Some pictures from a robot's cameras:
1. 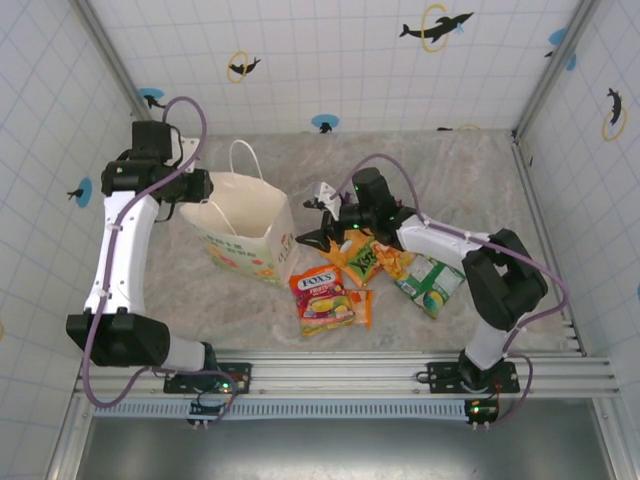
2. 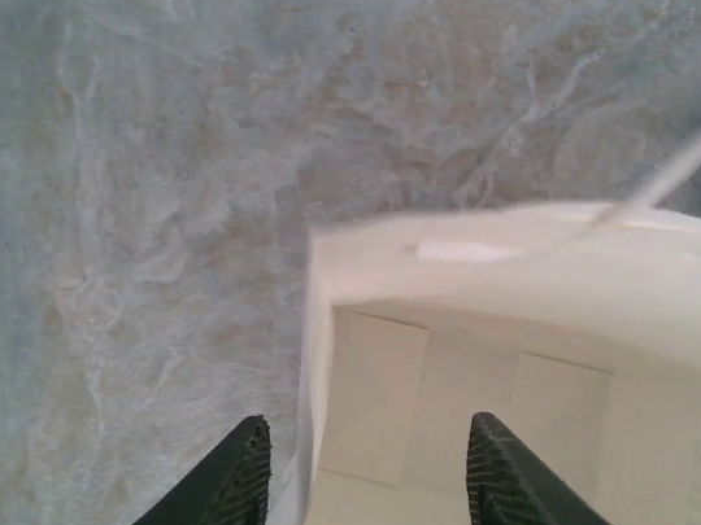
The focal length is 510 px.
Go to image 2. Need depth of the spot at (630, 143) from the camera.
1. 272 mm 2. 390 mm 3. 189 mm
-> 2.
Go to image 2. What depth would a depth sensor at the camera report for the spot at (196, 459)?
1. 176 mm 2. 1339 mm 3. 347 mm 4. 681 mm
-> 3.
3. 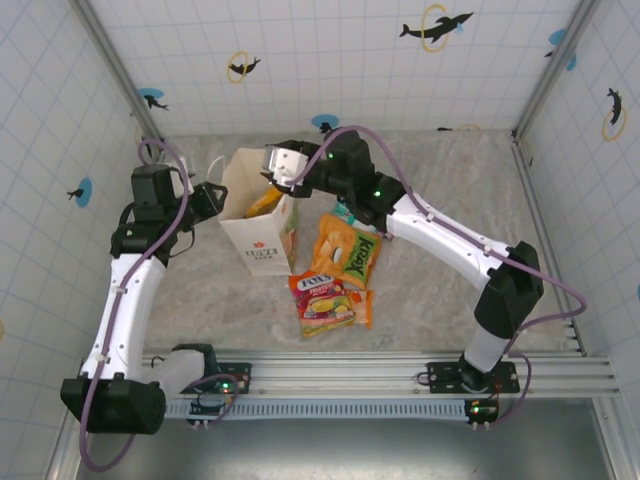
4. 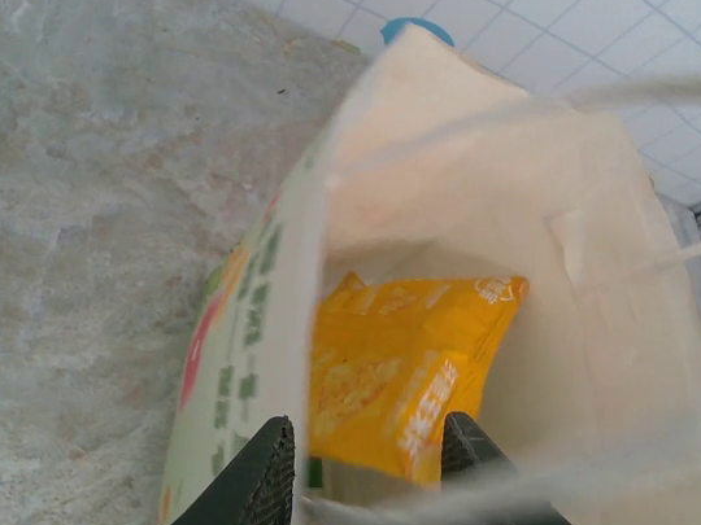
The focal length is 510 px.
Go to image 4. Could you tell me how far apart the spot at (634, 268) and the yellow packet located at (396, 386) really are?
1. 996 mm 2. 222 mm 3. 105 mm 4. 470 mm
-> 3.
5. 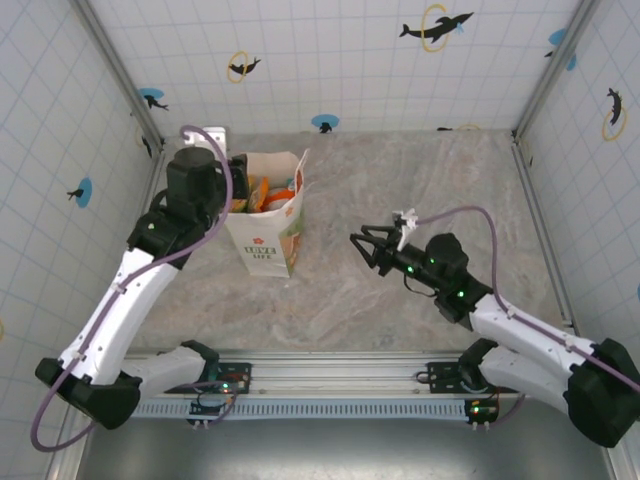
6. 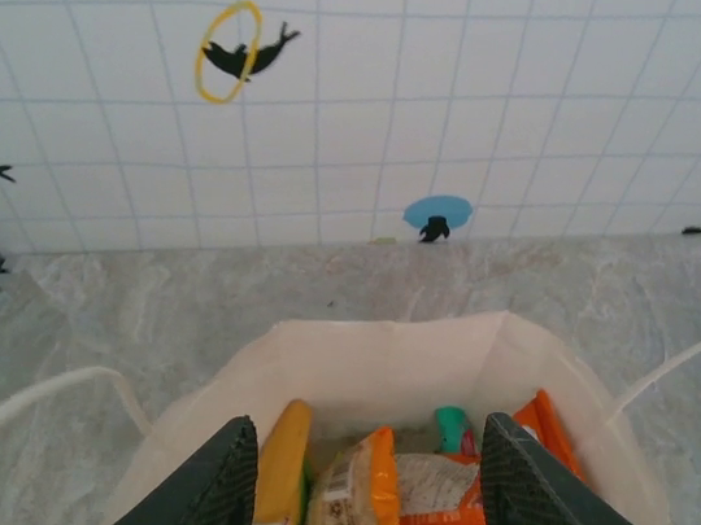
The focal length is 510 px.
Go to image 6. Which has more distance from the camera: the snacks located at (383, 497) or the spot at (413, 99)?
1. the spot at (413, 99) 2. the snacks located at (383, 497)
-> 1.
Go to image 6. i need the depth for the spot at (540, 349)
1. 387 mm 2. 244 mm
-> 2.
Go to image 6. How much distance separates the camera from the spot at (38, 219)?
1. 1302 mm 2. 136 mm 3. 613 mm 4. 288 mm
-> 3.
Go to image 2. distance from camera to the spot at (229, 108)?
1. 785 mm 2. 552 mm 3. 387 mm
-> 3.
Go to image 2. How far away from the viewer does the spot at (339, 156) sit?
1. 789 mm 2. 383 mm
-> 2.
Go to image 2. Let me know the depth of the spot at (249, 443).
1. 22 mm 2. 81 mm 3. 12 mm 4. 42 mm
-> 2.
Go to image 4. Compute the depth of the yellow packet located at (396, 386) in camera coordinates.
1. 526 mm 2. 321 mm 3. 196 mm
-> 3.
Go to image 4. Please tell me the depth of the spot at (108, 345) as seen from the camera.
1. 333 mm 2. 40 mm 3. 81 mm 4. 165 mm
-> 1.
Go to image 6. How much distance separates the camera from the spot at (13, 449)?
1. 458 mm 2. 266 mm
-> 1.
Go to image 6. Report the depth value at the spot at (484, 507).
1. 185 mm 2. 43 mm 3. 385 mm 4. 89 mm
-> 4.
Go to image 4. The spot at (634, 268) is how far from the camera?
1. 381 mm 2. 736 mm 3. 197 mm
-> 3.
